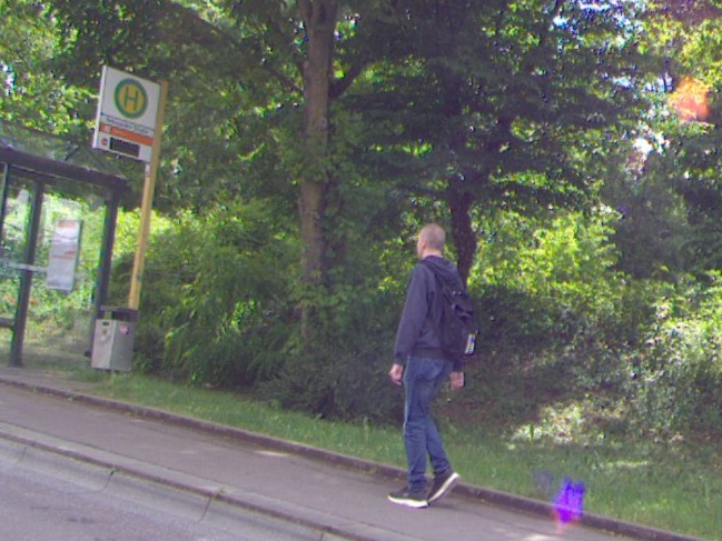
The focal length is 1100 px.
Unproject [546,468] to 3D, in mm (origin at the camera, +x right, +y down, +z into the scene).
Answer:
(1760, 1810, 10265)

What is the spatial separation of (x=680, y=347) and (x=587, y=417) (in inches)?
82.5

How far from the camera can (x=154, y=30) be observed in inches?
666

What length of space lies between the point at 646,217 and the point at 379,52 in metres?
21.9

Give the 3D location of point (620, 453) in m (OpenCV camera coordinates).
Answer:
(2.89, 1.98, 11.91)

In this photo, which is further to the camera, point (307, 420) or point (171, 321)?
point (171, 321)

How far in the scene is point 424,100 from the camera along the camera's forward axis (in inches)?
600

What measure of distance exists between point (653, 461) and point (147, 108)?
702cm

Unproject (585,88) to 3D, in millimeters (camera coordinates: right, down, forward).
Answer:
(3707, -2890, 17858)

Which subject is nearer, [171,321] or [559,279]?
[171,321]

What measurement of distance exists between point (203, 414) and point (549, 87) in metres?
6.71

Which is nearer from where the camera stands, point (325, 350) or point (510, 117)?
point (325, 350)

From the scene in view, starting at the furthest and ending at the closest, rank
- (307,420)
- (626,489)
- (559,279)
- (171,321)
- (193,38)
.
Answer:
1. (559,279)
2. (193,38)
3. (171,321)
4. (307,420)
5. (626,489)

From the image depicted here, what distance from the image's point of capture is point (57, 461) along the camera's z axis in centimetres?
842

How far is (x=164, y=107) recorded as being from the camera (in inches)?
543

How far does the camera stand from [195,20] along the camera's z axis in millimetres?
17431

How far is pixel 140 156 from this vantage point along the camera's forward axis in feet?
44.7

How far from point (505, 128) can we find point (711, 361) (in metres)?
5.15

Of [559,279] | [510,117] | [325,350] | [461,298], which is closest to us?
[461,298]

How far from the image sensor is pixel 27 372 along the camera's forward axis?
47.7 ft

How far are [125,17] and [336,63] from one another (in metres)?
4.22

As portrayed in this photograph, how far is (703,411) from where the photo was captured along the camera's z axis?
42.1 feet

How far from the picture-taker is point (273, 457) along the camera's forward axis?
9.41 metres
